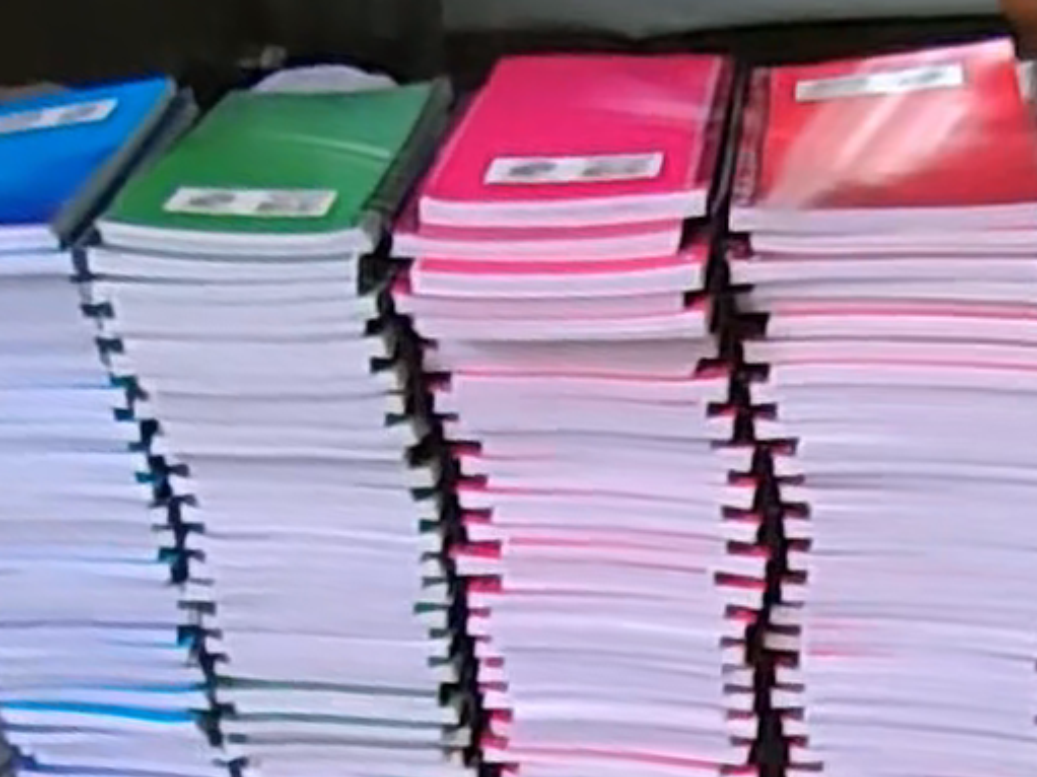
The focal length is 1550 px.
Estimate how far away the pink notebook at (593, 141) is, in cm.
48.0
